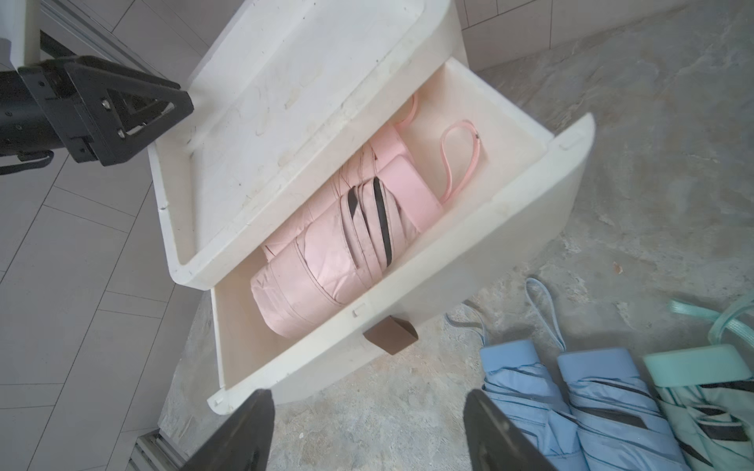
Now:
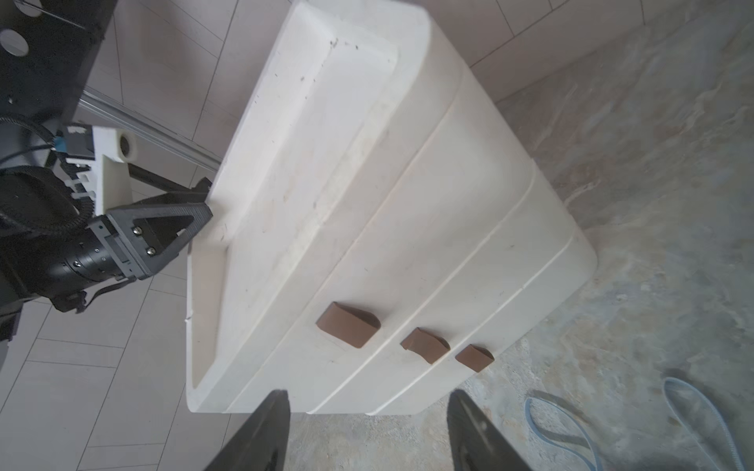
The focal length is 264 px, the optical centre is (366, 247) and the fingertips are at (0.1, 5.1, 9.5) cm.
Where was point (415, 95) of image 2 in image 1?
[433, 39]
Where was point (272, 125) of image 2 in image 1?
[263, 35]
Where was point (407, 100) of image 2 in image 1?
[428, 41]
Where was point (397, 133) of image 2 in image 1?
[416, 64]
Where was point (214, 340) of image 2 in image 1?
[192, 231]
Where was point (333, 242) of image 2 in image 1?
[352, 139]
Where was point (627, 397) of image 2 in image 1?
[505, 294]
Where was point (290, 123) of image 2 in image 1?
[281, 40]
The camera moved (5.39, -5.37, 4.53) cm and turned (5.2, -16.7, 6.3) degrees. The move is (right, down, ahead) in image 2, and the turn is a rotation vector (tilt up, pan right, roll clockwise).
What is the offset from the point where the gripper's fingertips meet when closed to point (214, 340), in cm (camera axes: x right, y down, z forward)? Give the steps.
Same point in image 1: (192, 231)
Lens distortion: small
With the camera's turn undone = (192, 231) rotated by (-5.2, 16.7, -6.3) degrees = (287, 268)
Parallax in x = 287 - 214 = 73 px
Pixels from centre = 287 - 366 = -79 px
Depth = (focal length · move right - pixels from centre · move ahead) / parallax = (264 · 5.39 - (-79) · 4.53) / 73 = (1422.96 - (-357.87)) / 73 = 1780.83 / 73 = 24.4 cm
Right of the camera ≈ -14.0 cm
Down from the camera ≈ 7.9 cm
From the fingertips = (right, down, depth) - fingertips = (-14.0, 7.9, 24.4) - (0.1, 5.1, 9.5) = (-14.1, 2.8, 14.9) cm
Is that point where the fingertips would close? no
